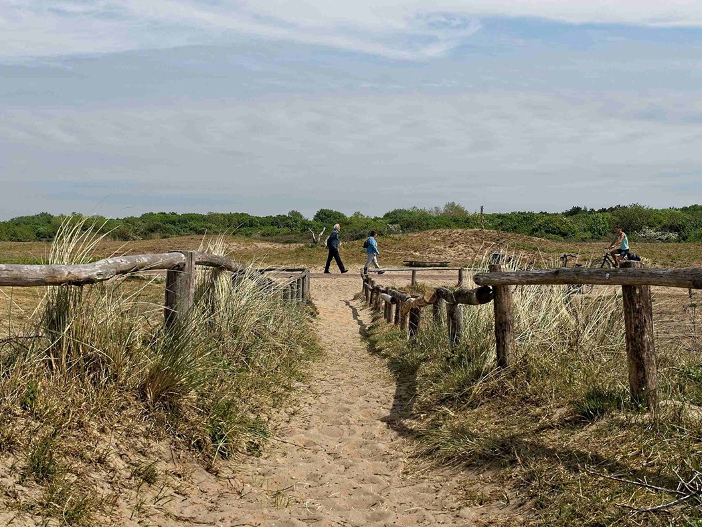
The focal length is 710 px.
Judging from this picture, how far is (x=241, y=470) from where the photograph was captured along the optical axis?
5046 mm

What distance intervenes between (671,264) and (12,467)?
28077 mm

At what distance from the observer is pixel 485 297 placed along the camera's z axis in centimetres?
687

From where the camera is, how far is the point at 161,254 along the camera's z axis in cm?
588

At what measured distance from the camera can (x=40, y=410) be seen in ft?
13.8

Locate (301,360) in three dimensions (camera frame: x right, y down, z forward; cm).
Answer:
(-62, 122, 890)

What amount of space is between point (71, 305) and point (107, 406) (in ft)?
2.47

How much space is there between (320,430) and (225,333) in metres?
1.73

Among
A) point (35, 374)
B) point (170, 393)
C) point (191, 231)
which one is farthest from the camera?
point (191, 231)

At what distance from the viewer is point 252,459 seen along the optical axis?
5296 mm

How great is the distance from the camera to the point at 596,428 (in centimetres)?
479

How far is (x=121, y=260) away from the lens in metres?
5.09

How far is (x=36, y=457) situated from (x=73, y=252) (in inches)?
85.1

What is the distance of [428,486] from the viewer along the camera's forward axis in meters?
4.86

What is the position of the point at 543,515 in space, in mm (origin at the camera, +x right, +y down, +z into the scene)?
(1080, 1418, 3966)

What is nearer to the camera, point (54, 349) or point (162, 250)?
point (54, 349)

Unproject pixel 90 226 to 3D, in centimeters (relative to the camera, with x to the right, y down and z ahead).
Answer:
(-206, -30, 558)

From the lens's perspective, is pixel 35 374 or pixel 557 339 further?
pixel 557 339

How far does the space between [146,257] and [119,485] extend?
194cm

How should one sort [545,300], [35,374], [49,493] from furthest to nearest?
[545,300] > [35,374] > [49,493]

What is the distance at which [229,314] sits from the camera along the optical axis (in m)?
7.73

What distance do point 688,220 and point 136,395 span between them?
54.8m

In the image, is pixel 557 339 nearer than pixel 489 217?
Yes
